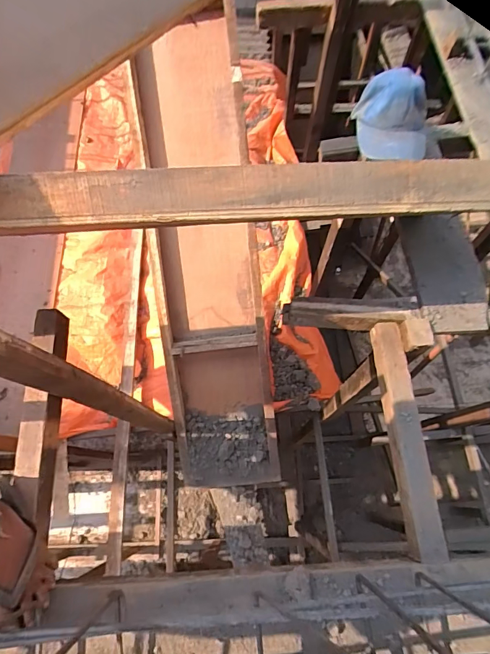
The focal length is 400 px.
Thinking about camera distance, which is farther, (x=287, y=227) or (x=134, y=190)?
(x=287, y=227)

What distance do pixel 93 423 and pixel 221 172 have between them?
5.246 feet

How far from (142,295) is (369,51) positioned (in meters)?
1.909

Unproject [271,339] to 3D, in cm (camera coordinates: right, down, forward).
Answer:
(12.6, 6.1, 189.9)

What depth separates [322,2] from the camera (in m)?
1.135

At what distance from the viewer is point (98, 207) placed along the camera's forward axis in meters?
0.531

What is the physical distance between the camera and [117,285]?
207.8 cm

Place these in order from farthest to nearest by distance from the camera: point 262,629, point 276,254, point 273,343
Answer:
point 276,254 > point 273,343 > point 262,629

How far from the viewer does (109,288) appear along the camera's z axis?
208.4cm

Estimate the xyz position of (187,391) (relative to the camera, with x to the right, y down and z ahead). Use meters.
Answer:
(-0.231, 0.259, 1.604)

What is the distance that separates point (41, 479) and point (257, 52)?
2.441m

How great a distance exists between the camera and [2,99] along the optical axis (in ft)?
1.613

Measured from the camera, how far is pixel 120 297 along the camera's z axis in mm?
2021

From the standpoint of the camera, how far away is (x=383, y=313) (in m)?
0.853

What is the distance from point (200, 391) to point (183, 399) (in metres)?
0.074

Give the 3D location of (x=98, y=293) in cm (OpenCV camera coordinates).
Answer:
(-73.9, -17.0, 200.5)

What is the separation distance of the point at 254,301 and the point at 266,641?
1.077 m

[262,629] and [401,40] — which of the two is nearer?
[262,629]

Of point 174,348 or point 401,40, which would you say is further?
point 401,40

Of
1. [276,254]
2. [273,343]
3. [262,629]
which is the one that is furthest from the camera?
[276,254]

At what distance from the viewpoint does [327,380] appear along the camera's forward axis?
73.74 inches

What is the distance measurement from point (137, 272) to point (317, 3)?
133.4cm

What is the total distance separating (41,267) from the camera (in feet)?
6.720
